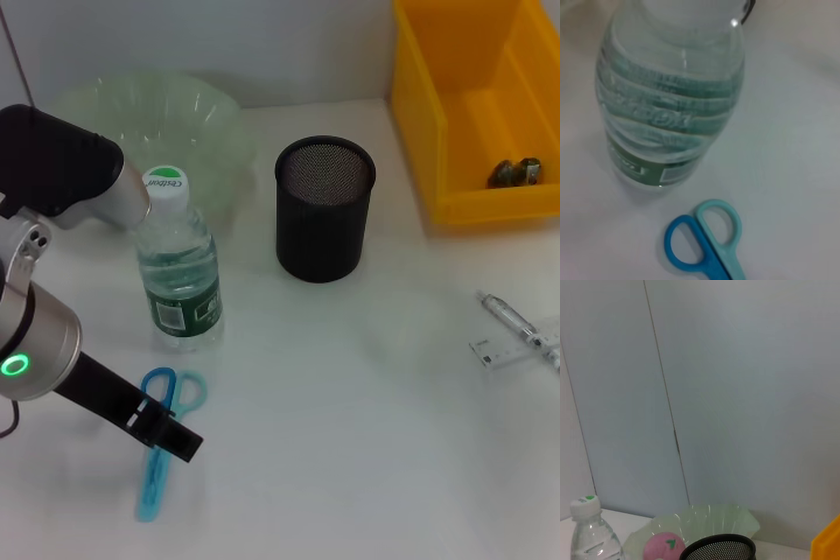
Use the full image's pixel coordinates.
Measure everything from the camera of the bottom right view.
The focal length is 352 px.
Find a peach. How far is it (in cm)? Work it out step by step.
Position in the image: (664, 548)
Edge pixels: (644, 545), (685, 545)
Apparent span = 685 - 644 = 41 px
Real span ≈ 6.3 cm
Depth = focal length * real span / apparent span = 352 * 6.3 / 41 = 54.1 cm
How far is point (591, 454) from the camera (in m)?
0.971
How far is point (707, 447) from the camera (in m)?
0.646
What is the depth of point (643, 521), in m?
0.814
